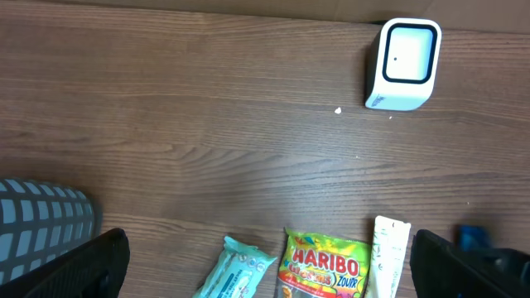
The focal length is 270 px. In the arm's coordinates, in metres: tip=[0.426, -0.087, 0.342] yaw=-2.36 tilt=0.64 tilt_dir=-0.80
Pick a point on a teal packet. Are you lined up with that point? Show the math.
Teal packet: pixel (243, 263)
Spot straight below the gripper: (262, 210)
Error right in the image ≈ -0.027 m
Error up in the image ≈ -0.076 m
Image right, in the arm's axes = (cos(yaw), sin(yaw)) = (cos(-2.36), sin(-2.36)) = (-0.710, -0.704)
Image up, in the arm's axes = (-sin(yaw), cos(yaw)) = (0.704, -0.710)
Move = error right × image right + error up × image up = -0.027 × (-0.710, -0.704) + (-0.076) × (0.704, -0.710) = (-0.034, 0.073) m
Target = tip + move = (0.426, -0.087) + (-0.034, 0.073) = (0.392, -0.014) m
Length of the move = √((-0.034)² + 0.073²) = 0.081 m
Lined up (within 0.02 m)? 0.081 ≥ 0.02, so no
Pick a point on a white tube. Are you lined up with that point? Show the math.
White tube: pixel (391, 231)
Spot straight below the gripper: (262, 210)
Error right in the image ≈ 0.191 m
Error up in the image ≈ -0.028 m
Image right, in the arm's axes = (cos(yaw), sin(yaw)) = (cos(-2.36), sin(-2.36)) = (-0.710, -0.704)
Image up, in the arm's axes = (-sin(yaw), cos(yaw)) = (0.704, -0.710)
Move = error right × image right + error up × image up = 0.191 × (-0.710, -0.704) + (-0.028) × (0.704, -0.710) = (-0.155, -0.115) m
Target = tip + move = (0.426, -0.087) + (-0.155, -0.115) = (0.271, -0.202) m
Length of the move = √((-0.155)² + (-0.115)²) = 0.193 m
Lined up (within 0.02 m)? 0.193 ≥ 0.02, so no
